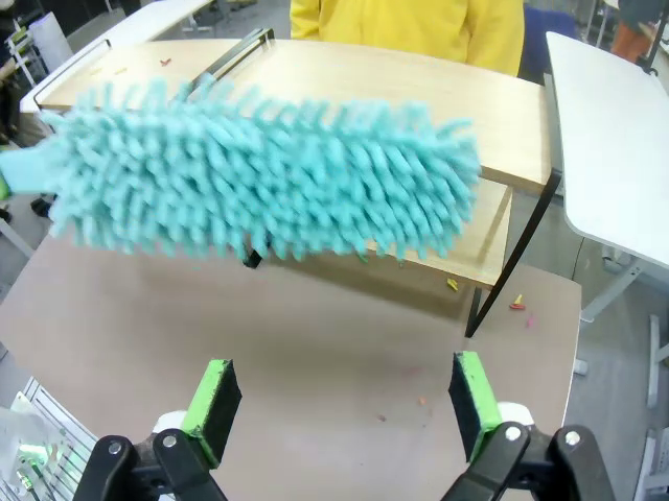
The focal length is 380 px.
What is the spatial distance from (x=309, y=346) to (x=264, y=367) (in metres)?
0.081

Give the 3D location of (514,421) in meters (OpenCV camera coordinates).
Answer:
(0.048, 0.044, 0.087)

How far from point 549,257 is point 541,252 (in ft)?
0.145

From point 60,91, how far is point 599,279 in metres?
2.078

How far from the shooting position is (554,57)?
1083 millimetres

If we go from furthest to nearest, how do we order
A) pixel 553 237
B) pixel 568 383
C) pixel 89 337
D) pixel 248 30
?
1. pixel 248 30
2. pixel 553 237
3. pixel 89 337
4. pixel 568 383

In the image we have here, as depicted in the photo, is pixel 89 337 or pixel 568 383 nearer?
pixel 568 383

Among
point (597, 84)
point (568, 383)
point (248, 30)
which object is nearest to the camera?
point (568, 383)

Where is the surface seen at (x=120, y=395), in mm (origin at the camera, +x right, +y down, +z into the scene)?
(-376, 241, 559)

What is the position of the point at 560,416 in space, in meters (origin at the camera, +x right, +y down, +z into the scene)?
(0.356, 0.252, 0.486)

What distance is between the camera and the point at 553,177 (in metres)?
0.295

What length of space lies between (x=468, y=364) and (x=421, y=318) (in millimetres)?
505

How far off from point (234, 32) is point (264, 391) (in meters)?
3.954

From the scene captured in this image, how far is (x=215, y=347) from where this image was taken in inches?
23.75

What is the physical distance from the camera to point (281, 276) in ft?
2.197

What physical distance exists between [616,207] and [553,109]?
545 millimetres

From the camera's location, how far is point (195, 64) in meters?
0.475

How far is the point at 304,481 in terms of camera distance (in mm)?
478

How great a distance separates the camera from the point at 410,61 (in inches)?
16.72

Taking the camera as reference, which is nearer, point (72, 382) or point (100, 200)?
point (100, 200)

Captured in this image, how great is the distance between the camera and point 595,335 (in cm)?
136.8

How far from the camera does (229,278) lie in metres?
0.676

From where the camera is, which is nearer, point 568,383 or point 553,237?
point 568,383
